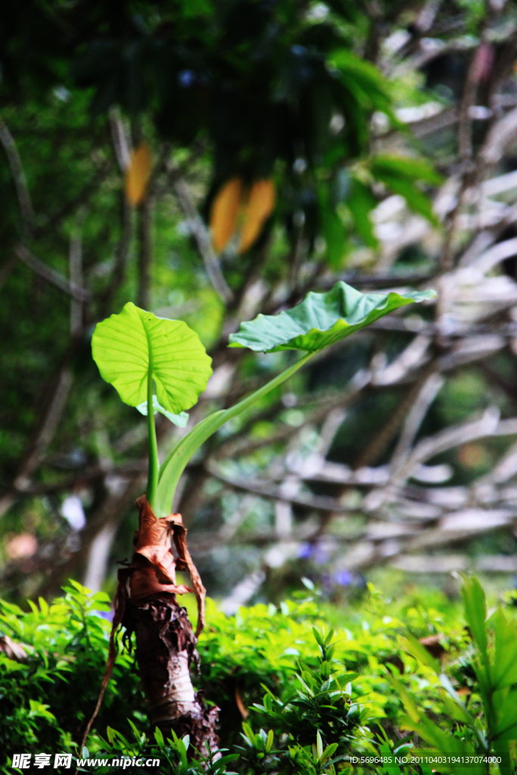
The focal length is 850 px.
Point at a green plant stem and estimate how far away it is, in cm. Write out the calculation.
Location: (202, 434)
Edge pixels: (148, 498), (314, 353)
Size in the image = sqrt((314 - 148)**2 + (498 - 353)**2) = 220 px
True size ~ 27.0 cm
Distance = focal length * true size / size in the image = 850 * 27.0 / 220 = 104.3 cm
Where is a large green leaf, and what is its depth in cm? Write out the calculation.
Location: (321, 319)
Edge pixels: (229, 344), (434, 291)
Size in the image = sqrt((434 - 229)**2 + (344 - 291)**2) = 212 px
True size ~ 27.1 cm
Distance = focal length * true size / size in the image = 850 * 27.1 / 212 = 108.7 cm
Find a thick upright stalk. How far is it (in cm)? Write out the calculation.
Location: (152, 437)
Edge pixels: (151, 349), (152, 507)
Size in the image = sqrt((152 - 151)**2 + (507 - 349)**2) = 158 px
True size ~ 19.0 cm
Distance = focal length * true size / size in the image = 850 * 19.0 / 158 = 102.2 cm
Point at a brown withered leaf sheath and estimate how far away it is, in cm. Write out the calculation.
Location: (163, 630)
Edge pixels: (144, 495), (191, 744)
Size in the image = sqrt((191 - 144)**2 + (744 - 495)**2) = 253 px
True size ~ 28.8 cm
Distance = focal length * true size / size in the image = 850 * 28.8 / 253 = 96.8 cm
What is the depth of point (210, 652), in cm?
111.7
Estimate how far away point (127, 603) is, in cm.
97.6
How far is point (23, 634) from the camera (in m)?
1.113
